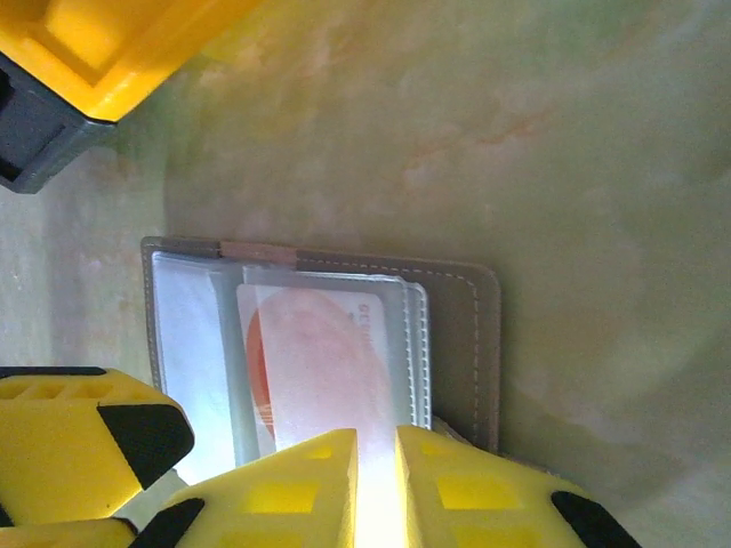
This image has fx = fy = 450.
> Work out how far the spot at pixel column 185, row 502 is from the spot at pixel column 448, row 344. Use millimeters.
60
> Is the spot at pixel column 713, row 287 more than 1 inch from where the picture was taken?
Yes.
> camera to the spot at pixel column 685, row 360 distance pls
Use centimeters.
7.1
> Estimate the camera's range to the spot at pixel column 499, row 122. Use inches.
3.4
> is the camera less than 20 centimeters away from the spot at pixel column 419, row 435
Yes.
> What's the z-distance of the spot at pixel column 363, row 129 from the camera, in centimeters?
10.9
